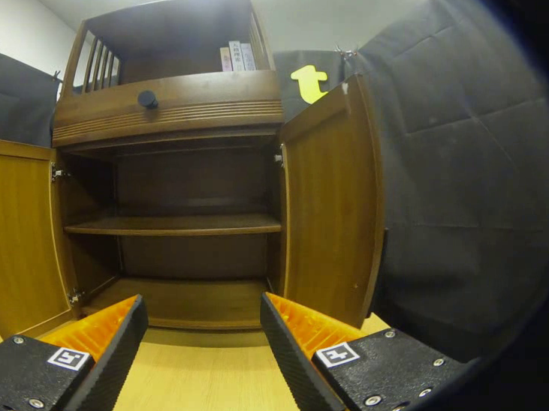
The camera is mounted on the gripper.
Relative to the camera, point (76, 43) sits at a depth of 38 cm.
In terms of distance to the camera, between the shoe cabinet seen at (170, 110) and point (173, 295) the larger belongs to point (173, 295).
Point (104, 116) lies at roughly 40 cm from the camera.
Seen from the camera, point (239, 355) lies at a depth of 51 cm.
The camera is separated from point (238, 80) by 47 cm.
